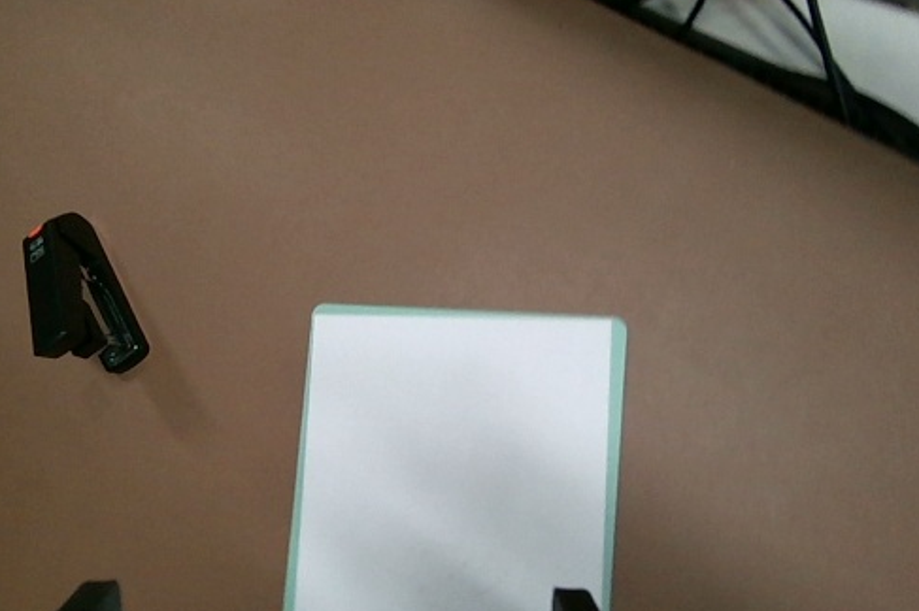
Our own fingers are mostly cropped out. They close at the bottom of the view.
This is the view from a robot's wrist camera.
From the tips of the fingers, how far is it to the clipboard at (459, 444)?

approx. 33.9 centimetres

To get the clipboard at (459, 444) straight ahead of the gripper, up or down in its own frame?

down

